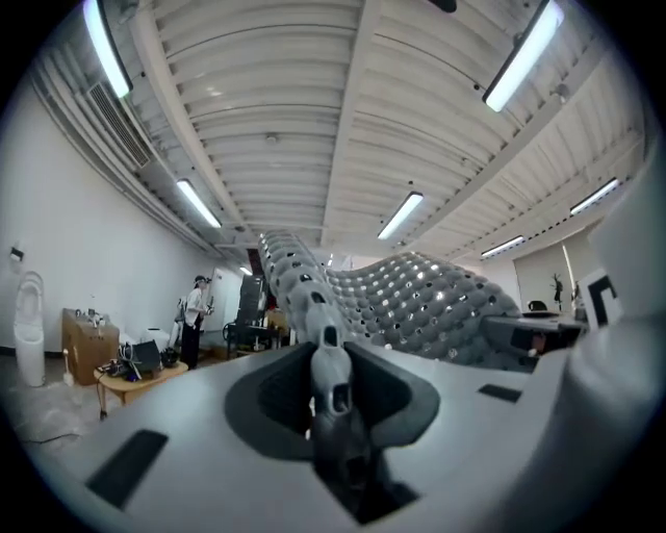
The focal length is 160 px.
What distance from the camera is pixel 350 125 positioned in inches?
43.81

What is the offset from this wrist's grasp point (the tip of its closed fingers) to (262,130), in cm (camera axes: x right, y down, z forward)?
(-70.0, -141.4, 110.4)

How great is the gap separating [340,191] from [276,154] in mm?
973

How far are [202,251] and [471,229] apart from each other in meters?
6.311

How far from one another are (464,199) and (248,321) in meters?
4.387

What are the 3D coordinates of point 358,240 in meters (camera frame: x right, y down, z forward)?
(0.615, -0.567, 3.539)

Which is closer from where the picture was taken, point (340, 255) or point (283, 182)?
point (283, 182)

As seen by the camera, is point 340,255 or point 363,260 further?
point 363,260

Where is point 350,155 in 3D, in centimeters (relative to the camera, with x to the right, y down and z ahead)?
(20.6, -122.5, 153.1)

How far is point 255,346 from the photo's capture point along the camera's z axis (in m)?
2.549

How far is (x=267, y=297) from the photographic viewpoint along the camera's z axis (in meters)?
3.730

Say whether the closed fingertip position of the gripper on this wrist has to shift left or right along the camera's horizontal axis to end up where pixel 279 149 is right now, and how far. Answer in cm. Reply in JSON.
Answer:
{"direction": "left", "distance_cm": 58.3}

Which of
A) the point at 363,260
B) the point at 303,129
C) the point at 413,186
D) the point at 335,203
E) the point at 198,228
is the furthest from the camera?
the point at 363,260

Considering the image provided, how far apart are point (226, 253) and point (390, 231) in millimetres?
3890

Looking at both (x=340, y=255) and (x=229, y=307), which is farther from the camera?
(x=229, y=307)

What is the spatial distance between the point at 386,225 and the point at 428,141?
1.332m

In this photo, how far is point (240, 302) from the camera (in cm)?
311.0

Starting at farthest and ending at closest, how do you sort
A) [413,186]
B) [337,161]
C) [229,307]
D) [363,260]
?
[363,260], [229,307], [413,186], [337,161]

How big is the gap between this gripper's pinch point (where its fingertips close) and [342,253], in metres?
3.525

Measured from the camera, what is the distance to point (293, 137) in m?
1.330

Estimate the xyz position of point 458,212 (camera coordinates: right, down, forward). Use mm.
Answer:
(2226, -930, 2244)

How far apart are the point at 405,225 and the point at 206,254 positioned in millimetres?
4766

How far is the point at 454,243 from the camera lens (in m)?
3.319

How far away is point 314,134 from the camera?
1.304 m

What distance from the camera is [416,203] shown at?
178.7 cm

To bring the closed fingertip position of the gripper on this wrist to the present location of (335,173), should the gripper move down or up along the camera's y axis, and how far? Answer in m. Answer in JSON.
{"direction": "up", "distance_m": 1.109}

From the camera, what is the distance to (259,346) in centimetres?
259.4
